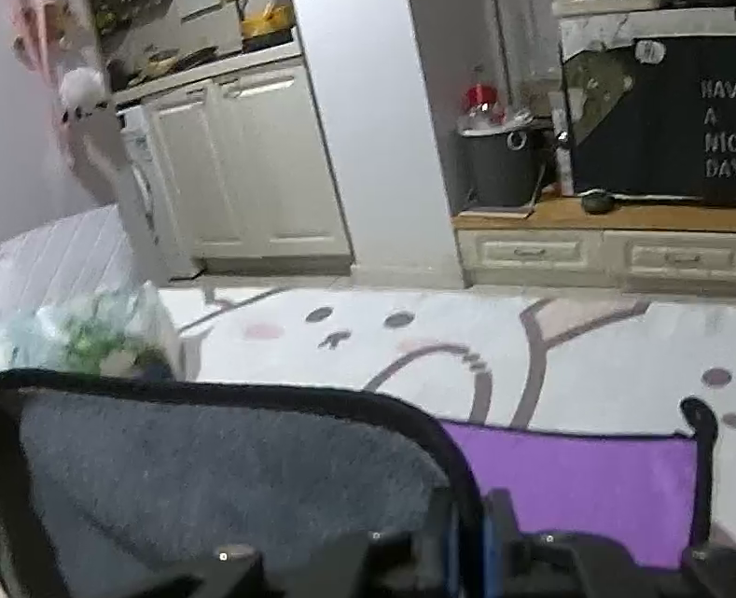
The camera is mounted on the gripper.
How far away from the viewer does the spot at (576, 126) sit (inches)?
79.9

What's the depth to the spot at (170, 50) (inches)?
125.6

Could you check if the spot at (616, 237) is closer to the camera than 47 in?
no

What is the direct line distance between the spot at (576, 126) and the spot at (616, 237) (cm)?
36.7

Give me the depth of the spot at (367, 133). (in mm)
2317

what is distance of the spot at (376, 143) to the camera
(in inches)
91.0

